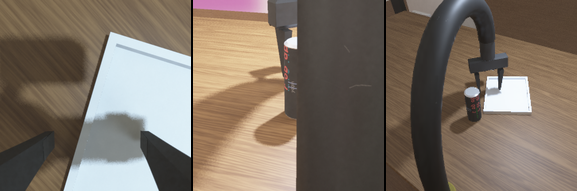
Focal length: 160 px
> Tell me the distance between the tray at (156, 106) and pixel (12, 31). Round it. Spell it out.
Fifteen centimetres.
> camera to pixel (63, 94) distance pls
Round it. Spell it out.
Sixteen centimetres.
> Give me the range from the camera to the tray at (156, 106). Round it. Spell it out.
Fifteen centimetres.
